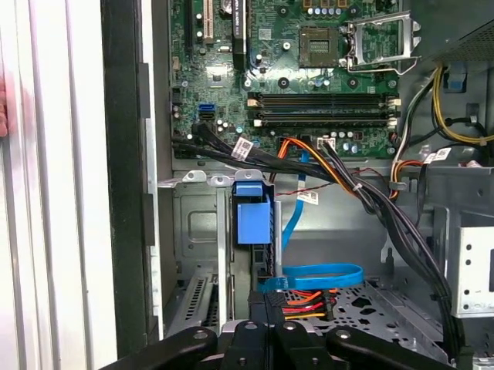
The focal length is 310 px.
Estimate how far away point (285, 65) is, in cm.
32.9
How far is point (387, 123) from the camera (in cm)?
32.0
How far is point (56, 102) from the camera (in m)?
0.345
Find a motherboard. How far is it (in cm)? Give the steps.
Pixel: (259, 72)
Edge pixels: (170, 79), (397, 79)
Size in pixels = 397 - 170 = 227 px
Physical size ≈ 24.6 cm
Depth = focal length * physical size / size in pixels = 310 * 24.6 / 227 = 33.6 cm
